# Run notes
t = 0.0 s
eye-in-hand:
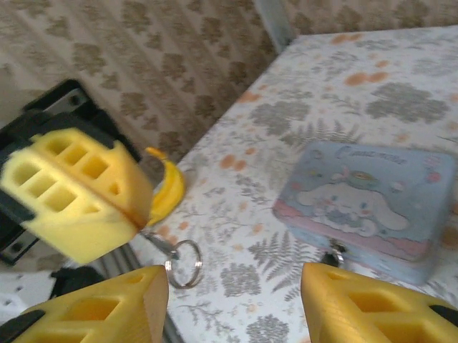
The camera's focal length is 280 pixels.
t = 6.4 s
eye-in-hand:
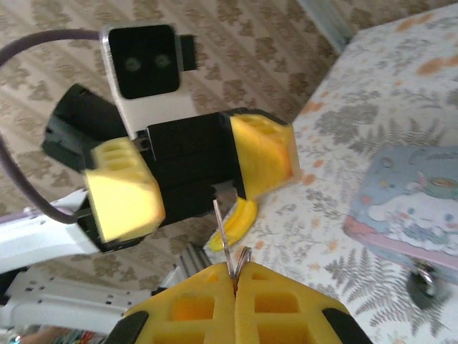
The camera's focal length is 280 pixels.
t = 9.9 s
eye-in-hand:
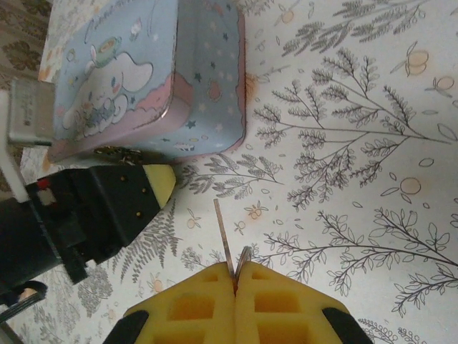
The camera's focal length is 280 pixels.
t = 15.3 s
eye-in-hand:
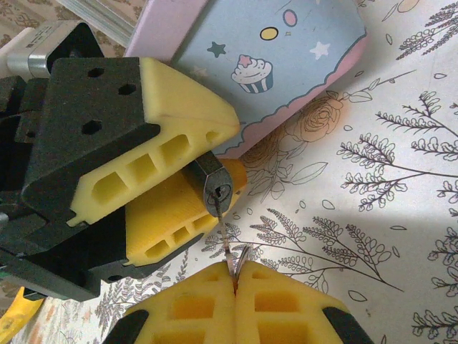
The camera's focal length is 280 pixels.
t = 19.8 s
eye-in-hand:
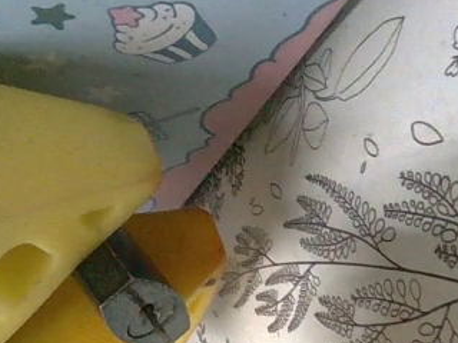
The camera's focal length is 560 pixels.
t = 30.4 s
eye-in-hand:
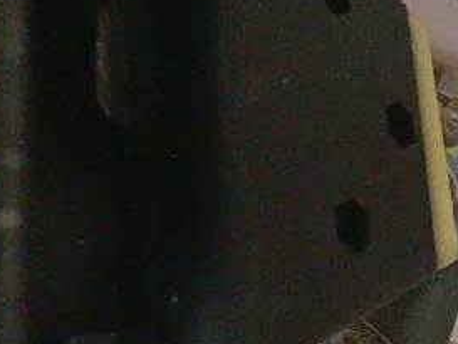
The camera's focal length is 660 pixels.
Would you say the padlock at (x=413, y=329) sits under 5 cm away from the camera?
nope
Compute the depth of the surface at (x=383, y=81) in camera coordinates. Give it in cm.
8 cm
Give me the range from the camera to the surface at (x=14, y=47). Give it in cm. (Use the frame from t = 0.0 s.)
52 cm
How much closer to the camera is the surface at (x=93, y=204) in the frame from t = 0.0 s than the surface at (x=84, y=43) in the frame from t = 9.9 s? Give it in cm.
11 cm
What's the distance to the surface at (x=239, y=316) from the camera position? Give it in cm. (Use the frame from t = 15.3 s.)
6 cm
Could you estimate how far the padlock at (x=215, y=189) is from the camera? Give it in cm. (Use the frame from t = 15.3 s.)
11 cm
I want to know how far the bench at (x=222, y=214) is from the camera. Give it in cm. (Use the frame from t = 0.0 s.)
52 cm
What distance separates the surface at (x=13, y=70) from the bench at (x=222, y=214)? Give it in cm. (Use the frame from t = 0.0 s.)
49 cm
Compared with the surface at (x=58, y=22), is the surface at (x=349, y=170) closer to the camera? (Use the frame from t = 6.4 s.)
yep
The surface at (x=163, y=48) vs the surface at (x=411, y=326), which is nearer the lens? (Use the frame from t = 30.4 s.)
the surface at (x=163, y=48)
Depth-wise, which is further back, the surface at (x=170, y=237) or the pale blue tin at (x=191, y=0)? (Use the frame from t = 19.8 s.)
the surface at (x=170, y=237)
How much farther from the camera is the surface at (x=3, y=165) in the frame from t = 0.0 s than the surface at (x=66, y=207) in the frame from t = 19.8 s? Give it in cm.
4 cm
